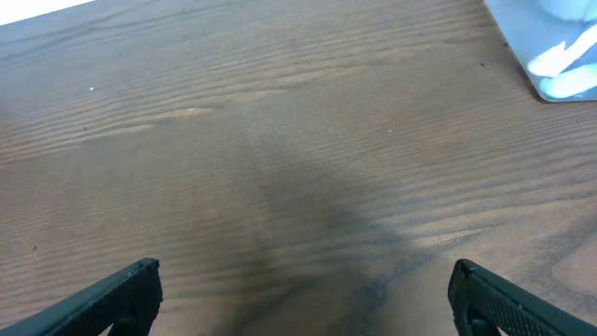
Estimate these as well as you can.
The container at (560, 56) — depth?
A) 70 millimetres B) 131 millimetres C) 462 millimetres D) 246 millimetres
D
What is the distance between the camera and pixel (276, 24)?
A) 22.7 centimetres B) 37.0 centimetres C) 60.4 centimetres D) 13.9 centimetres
B
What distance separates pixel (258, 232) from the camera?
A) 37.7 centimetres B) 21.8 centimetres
B
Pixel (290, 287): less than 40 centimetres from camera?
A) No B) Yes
B
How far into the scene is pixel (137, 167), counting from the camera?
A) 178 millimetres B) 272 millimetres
B
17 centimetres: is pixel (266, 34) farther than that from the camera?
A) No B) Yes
B
